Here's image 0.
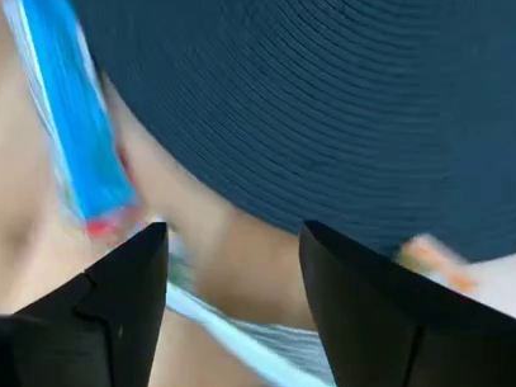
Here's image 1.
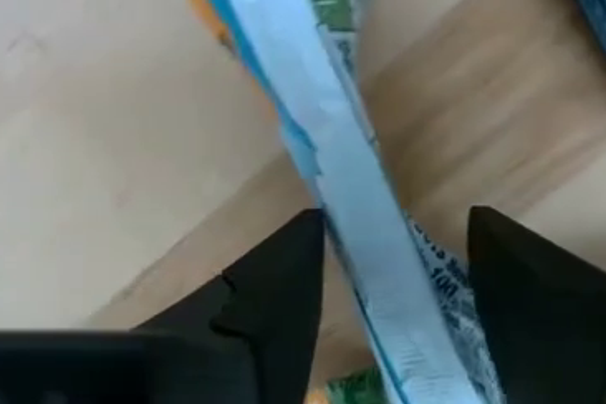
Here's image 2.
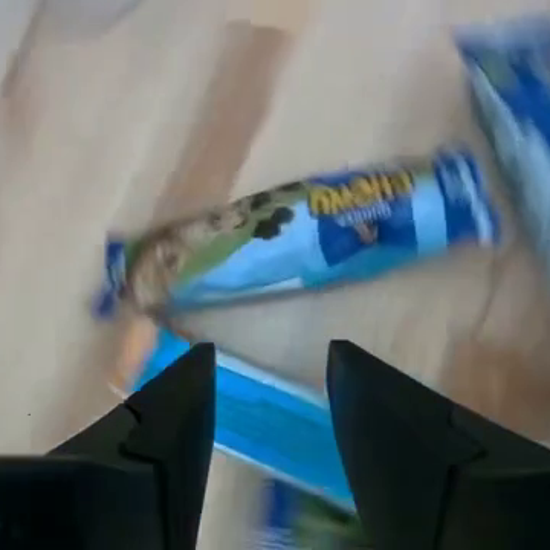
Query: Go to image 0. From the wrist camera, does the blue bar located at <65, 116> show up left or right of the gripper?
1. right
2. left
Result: 2
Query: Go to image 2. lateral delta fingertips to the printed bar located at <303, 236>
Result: Right by 1.2 centimetres
